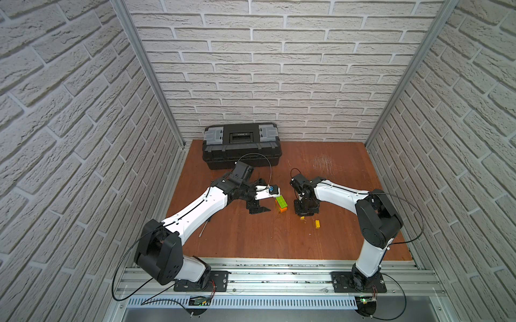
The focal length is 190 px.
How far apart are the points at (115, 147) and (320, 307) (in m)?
0.945
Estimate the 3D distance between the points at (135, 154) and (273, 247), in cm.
71.2
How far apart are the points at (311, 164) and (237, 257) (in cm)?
63.4
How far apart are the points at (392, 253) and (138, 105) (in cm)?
126.0
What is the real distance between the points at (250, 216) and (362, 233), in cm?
52.5
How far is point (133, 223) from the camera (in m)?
0.822
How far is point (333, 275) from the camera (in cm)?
76.8
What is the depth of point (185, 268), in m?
0.537
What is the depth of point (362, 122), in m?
1.144
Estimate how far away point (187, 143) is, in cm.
126.0
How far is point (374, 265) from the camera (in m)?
0.594
